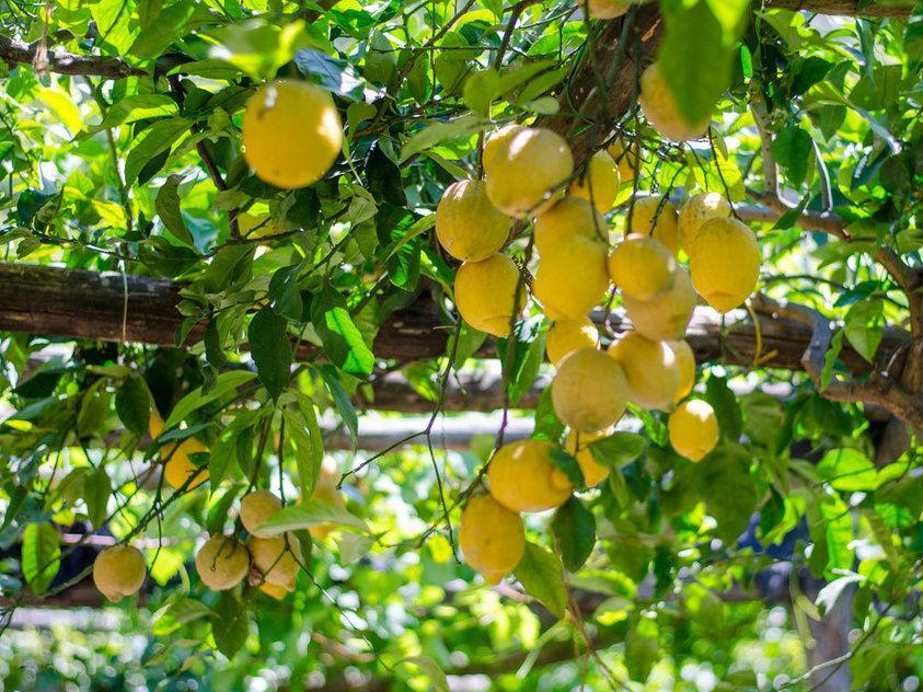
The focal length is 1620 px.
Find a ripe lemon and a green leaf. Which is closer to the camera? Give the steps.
Ripe lemon: at (291, 134), depth ≈ 114.7 cm
Green leaf: at (311, 518), depth ≈ 129.6 cm
Compare the depths: 114.7 < 129.6
Closer to the camera: ripe lemon
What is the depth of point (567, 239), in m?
1.175
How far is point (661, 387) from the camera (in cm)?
120.0
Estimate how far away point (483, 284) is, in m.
1.330
